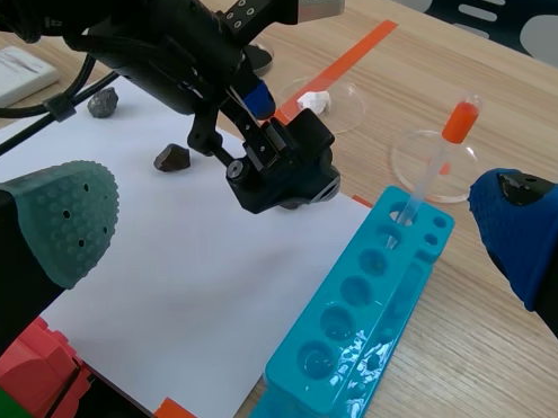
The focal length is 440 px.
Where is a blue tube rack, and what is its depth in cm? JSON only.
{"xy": [325, 371], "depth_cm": 21.4}
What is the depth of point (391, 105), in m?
0.49
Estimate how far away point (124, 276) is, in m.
0.30
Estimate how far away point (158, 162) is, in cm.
36.6
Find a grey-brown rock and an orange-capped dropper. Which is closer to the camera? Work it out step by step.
Grey-brown rock: pixel (175, 158), depth ≈ 36.2 cm
Orange-capped dropper: pixel (466, 113), depth ≈ 22.8 cm
Compare the depths: 22.8 < 36.2
Closer to the camera: orange-capped dropper
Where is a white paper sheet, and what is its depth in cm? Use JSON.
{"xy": [200, 286], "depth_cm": 30.5}
